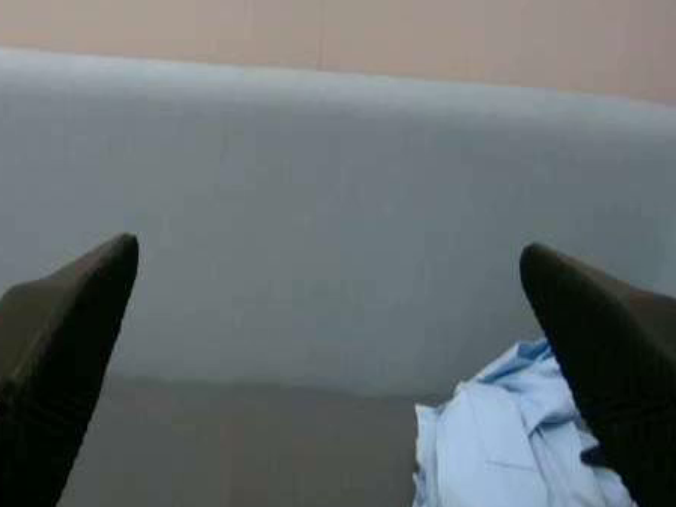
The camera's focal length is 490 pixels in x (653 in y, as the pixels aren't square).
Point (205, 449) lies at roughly 606 millimetres from the camera.
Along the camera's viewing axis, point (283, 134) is 732 millimetres out.
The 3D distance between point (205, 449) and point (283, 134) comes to 356 millimetres.
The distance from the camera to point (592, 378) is 114 millimetres.
